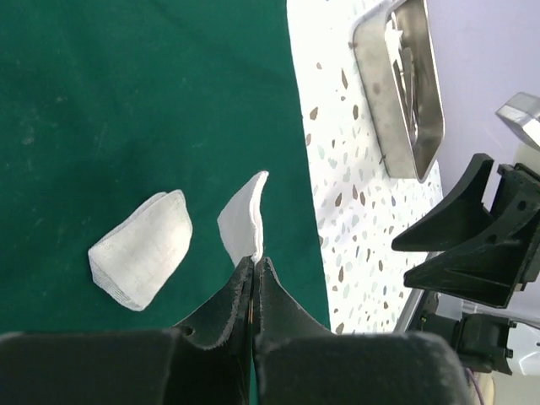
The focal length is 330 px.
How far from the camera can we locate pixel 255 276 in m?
0.119

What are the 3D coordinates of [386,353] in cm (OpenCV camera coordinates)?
(1.1, 1.5, 3.2)

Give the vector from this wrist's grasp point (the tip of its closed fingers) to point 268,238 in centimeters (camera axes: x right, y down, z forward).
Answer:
(0.2, 0.6, 15.2)

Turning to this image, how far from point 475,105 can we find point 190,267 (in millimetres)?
620

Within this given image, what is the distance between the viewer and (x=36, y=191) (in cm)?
16.6

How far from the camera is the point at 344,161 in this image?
402mm

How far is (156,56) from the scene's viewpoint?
210 mm

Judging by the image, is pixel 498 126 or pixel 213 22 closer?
pixel 213 22

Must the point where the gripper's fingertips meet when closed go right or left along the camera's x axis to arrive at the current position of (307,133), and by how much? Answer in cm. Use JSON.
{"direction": "right", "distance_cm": 4.2}

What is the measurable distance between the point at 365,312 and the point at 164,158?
0.367m

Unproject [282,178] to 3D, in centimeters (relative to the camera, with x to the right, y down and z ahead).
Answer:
(0.6, -2.5, 30.8)

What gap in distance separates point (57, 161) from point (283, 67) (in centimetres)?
20.4

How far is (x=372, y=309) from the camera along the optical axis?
47.8 centimetres

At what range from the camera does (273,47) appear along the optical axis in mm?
286

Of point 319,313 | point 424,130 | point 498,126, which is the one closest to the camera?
point 319,313

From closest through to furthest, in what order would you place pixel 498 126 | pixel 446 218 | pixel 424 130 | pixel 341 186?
pixel 446 218, pixel 341 186, pixel 424 130, pixel 498 126

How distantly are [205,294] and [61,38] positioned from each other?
0.184m

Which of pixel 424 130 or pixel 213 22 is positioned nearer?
pixel 213 22

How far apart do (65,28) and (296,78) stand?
0.204 meters

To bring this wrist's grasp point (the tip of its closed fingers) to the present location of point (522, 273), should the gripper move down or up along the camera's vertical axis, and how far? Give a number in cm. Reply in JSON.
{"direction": "down", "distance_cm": 3.1}

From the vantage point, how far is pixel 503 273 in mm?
269

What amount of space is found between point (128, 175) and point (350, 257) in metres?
0.303

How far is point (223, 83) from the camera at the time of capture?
0.826 feet

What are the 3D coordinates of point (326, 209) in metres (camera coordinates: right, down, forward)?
(0.057, 0.005, 0.375)

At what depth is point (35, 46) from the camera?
16.2 cm

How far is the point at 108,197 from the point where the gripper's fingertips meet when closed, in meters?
0.104

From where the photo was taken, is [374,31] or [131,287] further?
[374,31]
